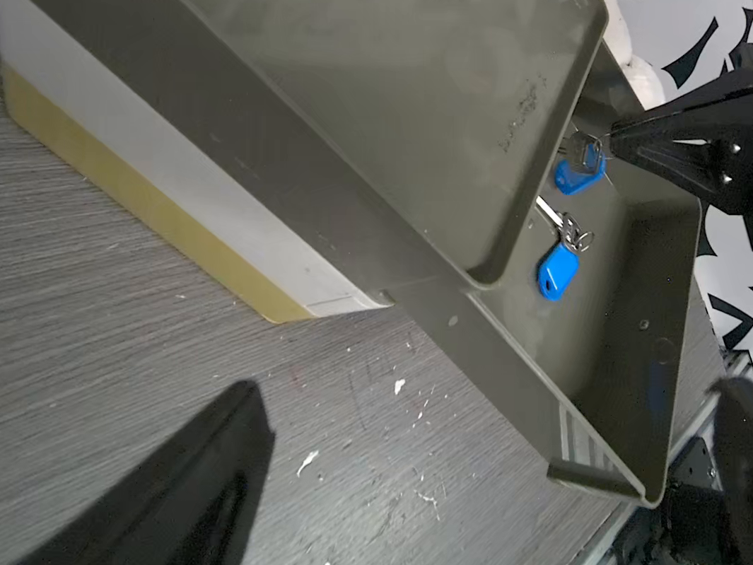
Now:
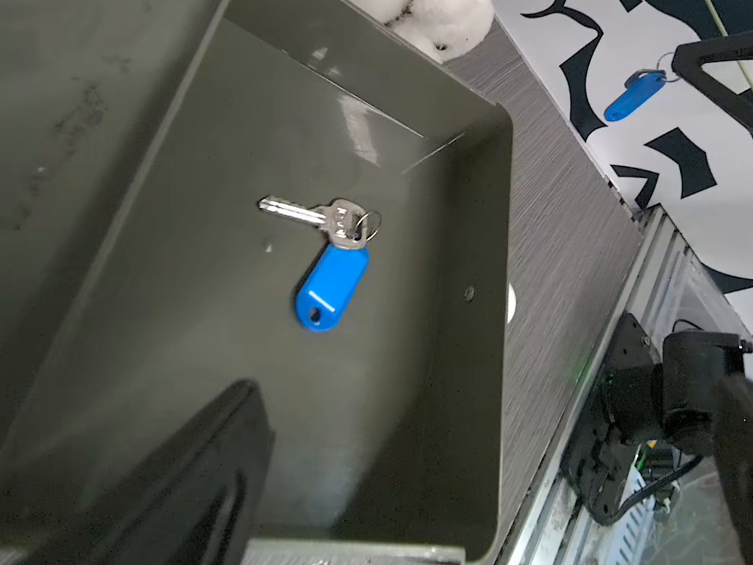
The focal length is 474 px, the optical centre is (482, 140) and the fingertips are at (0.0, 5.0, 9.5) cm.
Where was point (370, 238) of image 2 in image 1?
[582, 250]
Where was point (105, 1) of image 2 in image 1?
[540, 42]
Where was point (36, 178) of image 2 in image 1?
[512, 127]
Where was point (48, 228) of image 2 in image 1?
[515, 157]
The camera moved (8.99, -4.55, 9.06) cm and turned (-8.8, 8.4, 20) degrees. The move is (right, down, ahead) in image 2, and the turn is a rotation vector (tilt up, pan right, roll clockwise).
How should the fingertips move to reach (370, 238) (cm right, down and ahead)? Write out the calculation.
Same point in image 1: (582, 250)
Lens distortion: small
Without the rotation = (582, 250) rotated by (8.8, -8.4, -20) degrees = (529, 148)
Shift in x = 529 - 370 = 159 px
Pixels from centre = 529 - 482 = 47 px
Depth = (focal length * move right - pixels from centre * move ahead) / shift = (474 * 8.99 - 47 * 9.06) / 159 = (4261.26 - 425.82) / 159 = 3835.44 / 159 = 24.1 cm
Right of the camera ~ -5.7 cm
Down from the camera ~ 4.7 cm
From the fingertips = (right, down, depth) - fingertips = (-5.7, 4.7, 24.1) - (0.0, 5.0, 9.5) = (-5.7, -0.3, 14.6) cm
Is that point where the fingertips would close? no
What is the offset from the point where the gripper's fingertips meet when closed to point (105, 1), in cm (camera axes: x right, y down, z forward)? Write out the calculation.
Same point in image 1: (540, 42)
Lens distortion: small
Without the rotation = (540, 42) rotated by (8.8, -8.4, -20) degrees = (421, -38)
Shift in x = 421 - 105 = 316 px
Pixels from centre = 421 - 482 = -61 px
Depth = (focal length * move right - pixels from centre * move ahead) / shift = (474 * 8.99 - (-61) * 9.06) / 316 = (4261.26 - (-552.66)) / 316 = 4813.92 / 316 = 15.2 cm
Right of the camera ~ -12.1 cm
Down from the camera ~ -4.2 cm
From the fingertips = (right, down, depth) - fingertips = (-12.1, -4.2, 15.2) - (0.0, 5.0, 9.5) = (-12.1, -9.2, 5.7) cm
Is that point where the fingertips would close? no
